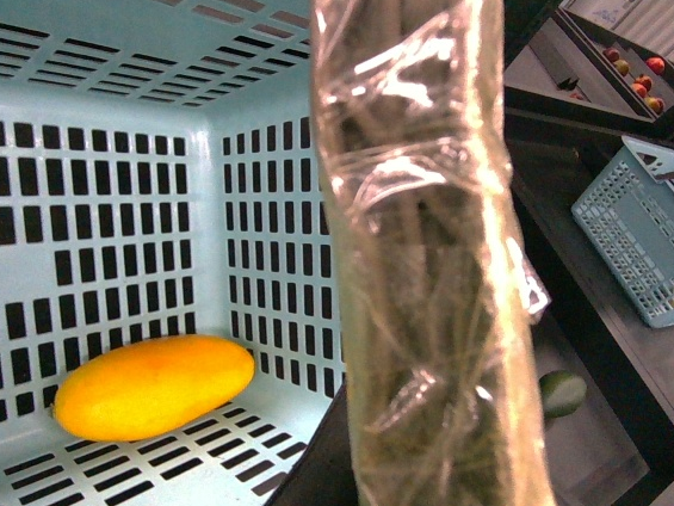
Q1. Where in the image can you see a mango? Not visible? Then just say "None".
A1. (150, 387)

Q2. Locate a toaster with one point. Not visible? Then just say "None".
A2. None

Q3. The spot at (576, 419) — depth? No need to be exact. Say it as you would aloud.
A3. twenty-seven inches

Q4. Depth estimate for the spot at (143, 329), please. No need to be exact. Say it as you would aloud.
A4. thirteen inches

